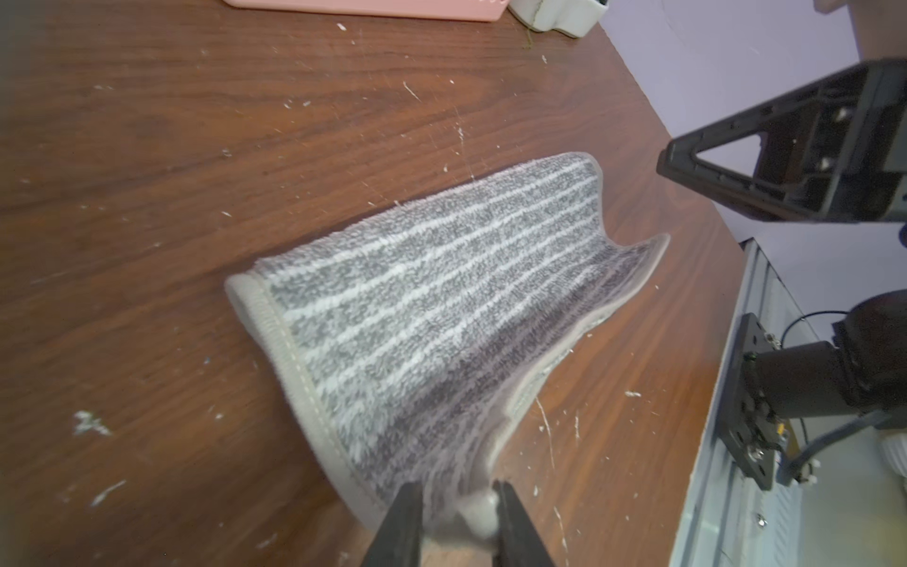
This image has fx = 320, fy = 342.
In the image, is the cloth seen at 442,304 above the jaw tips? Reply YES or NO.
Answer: YES
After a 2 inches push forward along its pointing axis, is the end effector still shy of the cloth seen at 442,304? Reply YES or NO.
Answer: YES
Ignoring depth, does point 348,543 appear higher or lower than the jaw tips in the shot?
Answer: lower
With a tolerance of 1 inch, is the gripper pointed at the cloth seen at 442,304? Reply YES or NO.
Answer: YES
